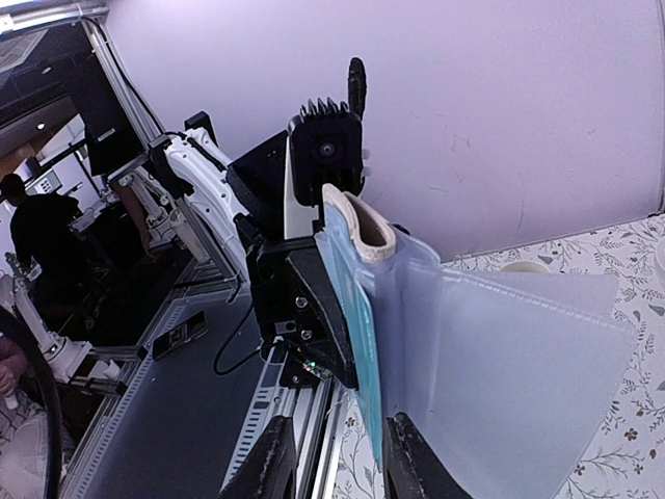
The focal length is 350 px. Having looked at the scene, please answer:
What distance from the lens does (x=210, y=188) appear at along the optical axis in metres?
0.379

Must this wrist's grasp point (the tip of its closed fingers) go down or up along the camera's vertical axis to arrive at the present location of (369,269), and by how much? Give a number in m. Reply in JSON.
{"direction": "up", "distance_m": 0.046}

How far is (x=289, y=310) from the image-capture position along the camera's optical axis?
20.5cm

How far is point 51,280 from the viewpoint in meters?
2.304

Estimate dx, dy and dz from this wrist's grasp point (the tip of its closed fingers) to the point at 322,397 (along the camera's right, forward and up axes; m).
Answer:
(-0.019, 0.419, -0.178)

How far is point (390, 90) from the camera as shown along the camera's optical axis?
0.549 metres

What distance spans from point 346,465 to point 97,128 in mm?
899

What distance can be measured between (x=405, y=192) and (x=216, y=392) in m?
0.516

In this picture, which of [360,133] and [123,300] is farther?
[123,300]

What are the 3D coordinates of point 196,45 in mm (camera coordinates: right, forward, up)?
(-250, 541, 369)

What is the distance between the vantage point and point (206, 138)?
0.424 m

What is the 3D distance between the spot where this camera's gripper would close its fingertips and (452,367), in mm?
38

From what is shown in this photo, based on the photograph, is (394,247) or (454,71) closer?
(394,247)

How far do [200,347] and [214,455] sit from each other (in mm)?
286

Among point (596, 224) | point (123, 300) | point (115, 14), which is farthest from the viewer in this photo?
point (123, 300)

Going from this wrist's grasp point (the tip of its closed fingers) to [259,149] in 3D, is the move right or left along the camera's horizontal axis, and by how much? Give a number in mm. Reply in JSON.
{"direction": "left", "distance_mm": 57}

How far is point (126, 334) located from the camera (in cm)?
234.8

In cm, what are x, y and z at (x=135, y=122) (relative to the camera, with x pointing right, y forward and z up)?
(-41.2, 62.6, 26.1)

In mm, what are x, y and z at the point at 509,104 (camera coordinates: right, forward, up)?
(299, 519, 244)

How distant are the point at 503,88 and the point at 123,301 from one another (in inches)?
129.39

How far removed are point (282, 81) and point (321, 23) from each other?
125 mm

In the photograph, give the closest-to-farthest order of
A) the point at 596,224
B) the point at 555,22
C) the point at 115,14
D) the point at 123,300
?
1. the point at 555,22
2. the point at 115,14
3. the point at 596,224
4. the point at 123,300

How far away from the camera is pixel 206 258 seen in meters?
1.039

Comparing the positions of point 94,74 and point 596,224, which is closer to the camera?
point 596,224

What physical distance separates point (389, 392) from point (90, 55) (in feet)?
3.086

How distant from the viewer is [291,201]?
20.8 centimetres

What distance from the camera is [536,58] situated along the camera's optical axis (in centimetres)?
46.1
